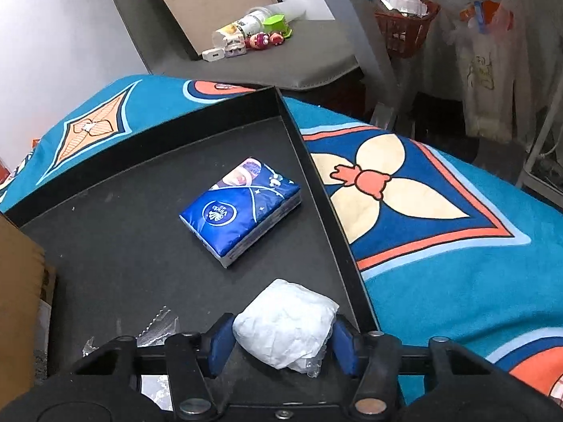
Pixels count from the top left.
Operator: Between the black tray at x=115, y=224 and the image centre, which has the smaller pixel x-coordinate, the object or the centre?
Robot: the object
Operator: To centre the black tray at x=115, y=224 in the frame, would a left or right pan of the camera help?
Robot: left
